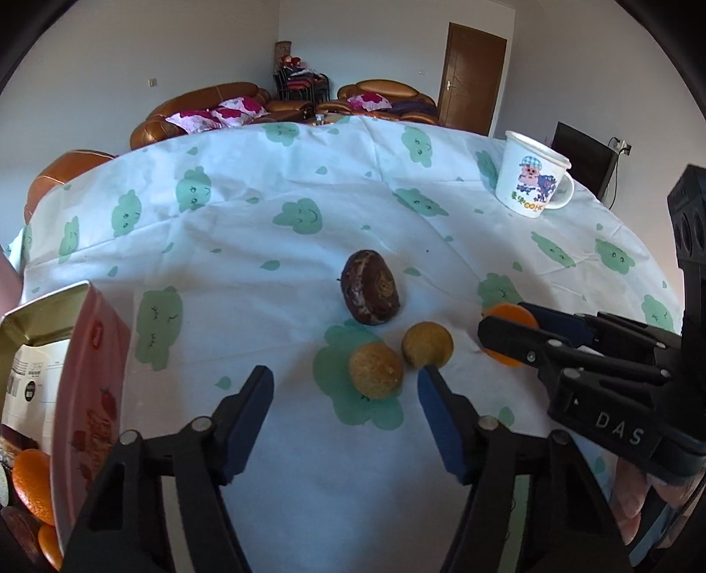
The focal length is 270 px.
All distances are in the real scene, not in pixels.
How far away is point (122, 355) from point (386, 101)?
12.111 ft

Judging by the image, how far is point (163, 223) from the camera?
22.4 centimetres

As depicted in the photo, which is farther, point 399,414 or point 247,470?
point 399,414

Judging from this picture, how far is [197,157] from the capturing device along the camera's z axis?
24.7 centimetres

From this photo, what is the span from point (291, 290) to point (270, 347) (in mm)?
44

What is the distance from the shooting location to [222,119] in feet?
6.068

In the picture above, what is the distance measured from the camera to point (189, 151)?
0.797ft

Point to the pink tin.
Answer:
[88, 375]

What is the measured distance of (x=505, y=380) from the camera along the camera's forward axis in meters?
0.135

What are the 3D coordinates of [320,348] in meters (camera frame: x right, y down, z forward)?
(-0.014, 0.026, 0.146)

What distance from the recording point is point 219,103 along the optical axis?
204.6 cm

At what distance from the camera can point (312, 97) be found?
294.3cm

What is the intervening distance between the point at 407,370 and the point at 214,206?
236mm

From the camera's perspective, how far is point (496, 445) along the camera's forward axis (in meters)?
0.060

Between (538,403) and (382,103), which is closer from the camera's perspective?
(538,403)

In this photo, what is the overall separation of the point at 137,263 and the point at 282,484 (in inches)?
8.37

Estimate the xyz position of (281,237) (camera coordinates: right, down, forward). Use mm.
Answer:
(-51, -52, 210)

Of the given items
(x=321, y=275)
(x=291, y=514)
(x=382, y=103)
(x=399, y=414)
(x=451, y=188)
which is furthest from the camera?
(x=382, y=103)

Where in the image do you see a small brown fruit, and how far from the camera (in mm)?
[375,370], 117 mm
